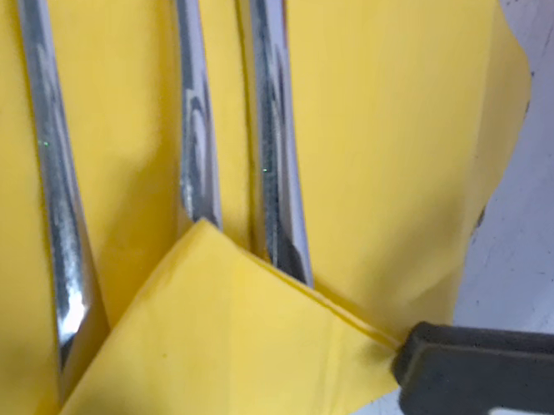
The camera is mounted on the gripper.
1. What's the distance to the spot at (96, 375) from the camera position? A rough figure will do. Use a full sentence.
In camera coordinates, the spot at (96, 375) has a depth of 90 mm.
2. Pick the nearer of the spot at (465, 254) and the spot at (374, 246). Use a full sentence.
Looking at the spot at (465, 254) and the spot at (374, 246), what sits nearer the lens is the spot at (374, 246).
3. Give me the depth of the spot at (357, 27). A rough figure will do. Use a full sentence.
Looking through the camera, the spot at (357, 27) is about 133 mm away.
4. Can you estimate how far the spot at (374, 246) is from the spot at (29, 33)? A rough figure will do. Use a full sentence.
A string stretched from the spot at (29, 33) to the spot at (374, 246) would measure 98 mm.
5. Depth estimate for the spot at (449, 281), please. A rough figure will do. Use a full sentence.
The spot at (449, 281) lies at roughly 172 mm from the camera.
